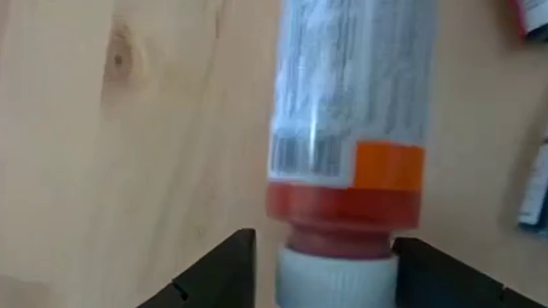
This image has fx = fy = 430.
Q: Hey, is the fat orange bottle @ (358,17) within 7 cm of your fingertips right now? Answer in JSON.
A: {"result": true}
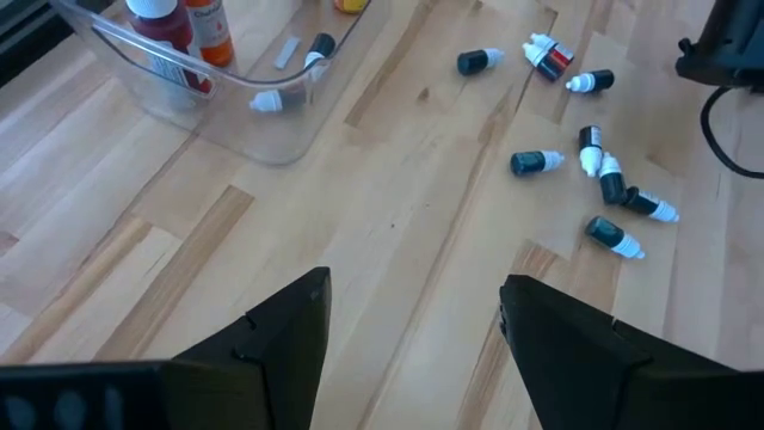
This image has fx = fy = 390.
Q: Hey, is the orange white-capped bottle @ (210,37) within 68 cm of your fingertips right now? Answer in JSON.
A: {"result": true}
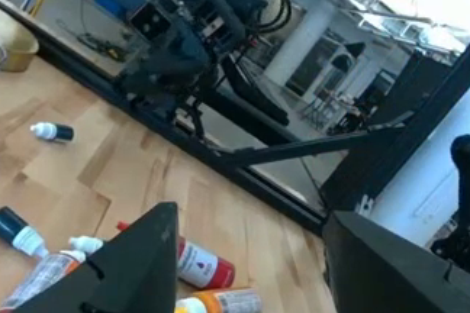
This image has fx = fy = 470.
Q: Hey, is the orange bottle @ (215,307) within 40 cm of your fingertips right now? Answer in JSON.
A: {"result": true}
